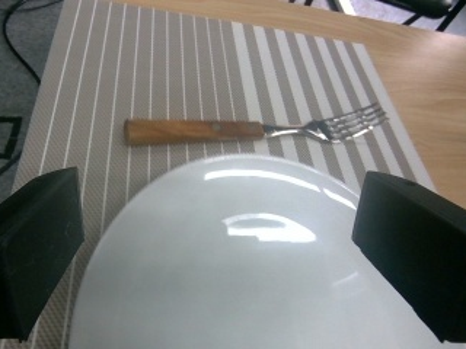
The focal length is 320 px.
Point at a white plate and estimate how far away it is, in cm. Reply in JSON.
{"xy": [229, 266], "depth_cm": 17.6}
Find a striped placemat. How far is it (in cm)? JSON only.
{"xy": [144, 61], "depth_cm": 25.3}
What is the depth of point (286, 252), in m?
0.19
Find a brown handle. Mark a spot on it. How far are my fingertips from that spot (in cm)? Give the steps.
Where the fingertips would meet: at (216, 195), depth ≈ 11.4 cm
Brown handle: at (144, 131), depth ≈ 20.2 cm
Forward = object depth − fingertip depth = 20.2 − 11.4 = 8.8 cm
Right of the fingertips ≈ -3.8 cm
Down from the fingertips ≈ -3.5 cm
Total distance = √(forward² + right² + down²) = √(8.8² + (-3.8)² + (-3.5)²) = 10.2 cm
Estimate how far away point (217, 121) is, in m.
0.22
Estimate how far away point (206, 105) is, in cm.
24.2
